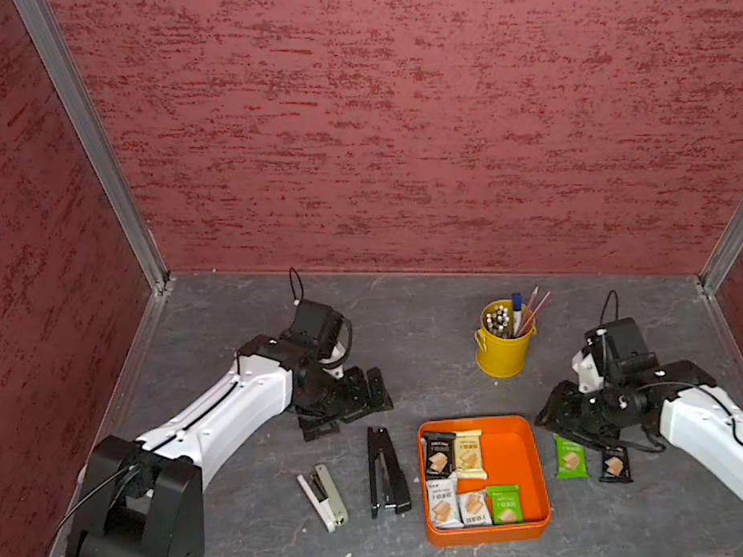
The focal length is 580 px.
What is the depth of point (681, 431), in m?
0.59
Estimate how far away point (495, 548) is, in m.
0.88
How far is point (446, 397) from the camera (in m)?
1.05
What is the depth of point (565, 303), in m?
1.20
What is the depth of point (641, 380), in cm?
62.2
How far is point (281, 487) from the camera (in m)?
0.93
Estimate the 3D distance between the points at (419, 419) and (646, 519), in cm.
39.9
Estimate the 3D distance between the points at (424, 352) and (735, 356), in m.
0.64
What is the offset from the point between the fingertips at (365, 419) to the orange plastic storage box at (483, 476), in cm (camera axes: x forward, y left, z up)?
4.4, -18.9, -9.9
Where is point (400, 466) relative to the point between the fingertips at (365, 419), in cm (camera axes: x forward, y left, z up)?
4.6, -5.4, -8.3
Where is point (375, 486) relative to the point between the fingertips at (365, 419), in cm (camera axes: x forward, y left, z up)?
2.0, -1.5, -10.8
